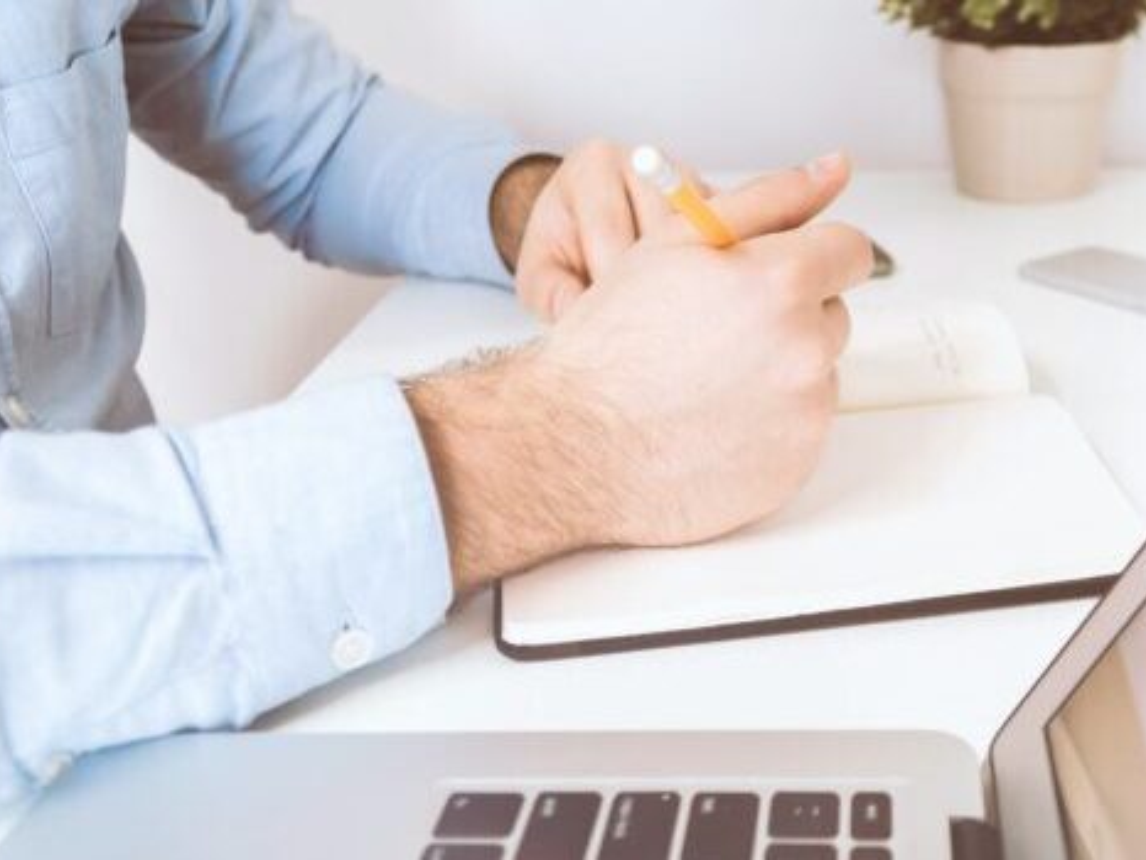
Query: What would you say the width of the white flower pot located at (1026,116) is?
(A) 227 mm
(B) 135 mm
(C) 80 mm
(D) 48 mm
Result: (C)
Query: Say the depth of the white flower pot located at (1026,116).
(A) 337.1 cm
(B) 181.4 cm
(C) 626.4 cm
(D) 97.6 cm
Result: (D)
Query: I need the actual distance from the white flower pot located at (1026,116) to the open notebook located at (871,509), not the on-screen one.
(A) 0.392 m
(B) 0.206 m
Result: (A)
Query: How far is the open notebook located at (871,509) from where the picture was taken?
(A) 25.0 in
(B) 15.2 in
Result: (A)
